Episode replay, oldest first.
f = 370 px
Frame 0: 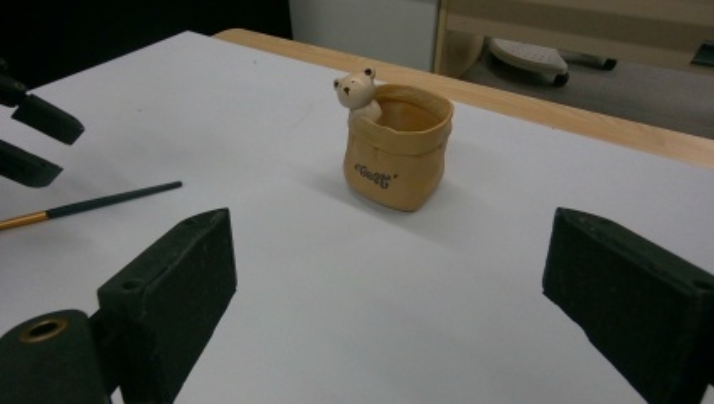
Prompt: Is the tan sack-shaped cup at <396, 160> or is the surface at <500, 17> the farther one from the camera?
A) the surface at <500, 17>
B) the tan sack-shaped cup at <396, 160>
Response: A) the surface at <500, 17>

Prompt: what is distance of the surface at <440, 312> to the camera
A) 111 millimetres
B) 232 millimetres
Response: B) 232 millimetres

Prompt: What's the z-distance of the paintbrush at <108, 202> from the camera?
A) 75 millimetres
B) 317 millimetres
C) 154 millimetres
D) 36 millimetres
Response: B) 317 millimetres

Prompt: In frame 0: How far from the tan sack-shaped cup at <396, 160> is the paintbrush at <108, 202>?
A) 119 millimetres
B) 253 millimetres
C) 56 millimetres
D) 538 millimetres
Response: B) 253 millimetres

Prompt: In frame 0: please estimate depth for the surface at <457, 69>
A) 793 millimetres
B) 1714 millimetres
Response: B) 1714 millimetres

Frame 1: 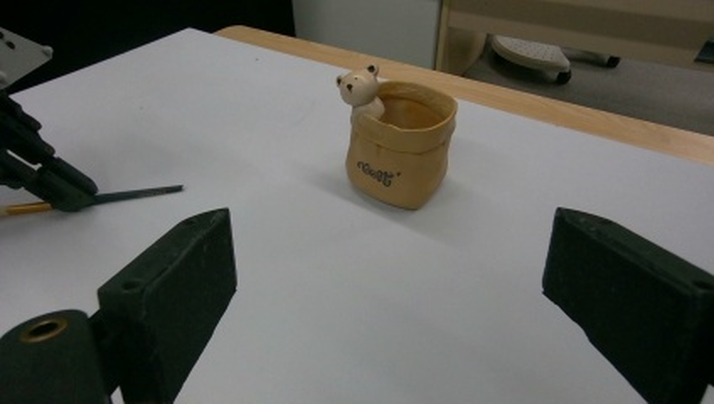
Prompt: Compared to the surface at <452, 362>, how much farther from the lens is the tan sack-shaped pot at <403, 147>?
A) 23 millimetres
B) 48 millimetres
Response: B) 48 millimetres

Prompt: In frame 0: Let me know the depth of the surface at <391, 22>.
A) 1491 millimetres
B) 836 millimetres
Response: A) 1491 millimetres

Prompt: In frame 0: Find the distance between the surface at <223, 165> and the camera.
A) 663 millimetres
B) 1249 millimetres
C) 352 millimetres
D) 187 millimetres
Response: C) 352 millimetres

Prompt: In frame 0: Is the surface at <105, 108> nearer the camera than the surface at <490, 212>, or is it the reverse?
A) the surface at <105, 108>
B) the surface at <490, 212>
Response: B) the surface at <490, 212>

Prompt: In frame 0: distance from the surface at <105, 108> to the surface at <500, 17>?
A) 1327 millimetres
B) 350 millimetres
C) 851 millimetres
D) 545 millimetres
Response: A) 1327 millimetres

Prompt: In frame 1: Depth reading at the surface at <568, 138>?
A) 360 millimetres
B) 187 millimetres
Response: A) 360 millimetres

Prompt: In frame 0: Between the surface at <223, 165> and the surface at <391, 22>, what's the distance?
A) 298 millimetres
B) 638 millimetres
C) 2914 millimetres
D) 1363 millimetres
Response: D) 1363 millimetres

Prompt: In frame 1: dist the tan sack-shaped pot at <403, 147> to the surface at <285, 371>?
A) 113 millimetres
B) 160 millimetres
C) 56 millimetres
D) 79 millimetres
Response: B) 160 millimetres

